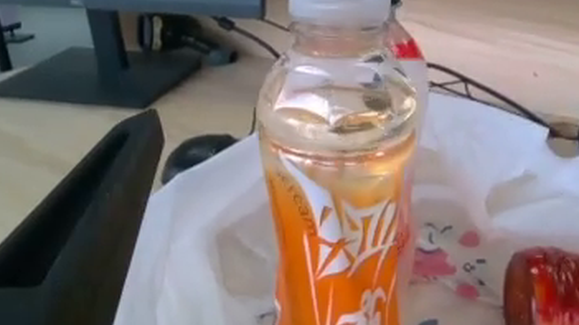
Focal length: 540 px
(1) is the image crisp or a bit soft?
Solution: a bit soft
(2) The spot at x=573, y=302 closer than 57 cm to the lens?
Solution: Yes
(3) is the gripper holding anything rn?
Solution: doesn't look like it
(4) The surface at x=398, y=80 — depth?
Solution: 22.0 cm
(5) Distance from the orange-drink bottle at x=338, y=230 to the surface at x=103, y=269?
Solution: 14.7 cm
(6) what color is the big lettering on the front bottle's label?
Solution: white
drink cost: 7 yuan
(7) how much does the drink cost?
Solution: 7 yuan
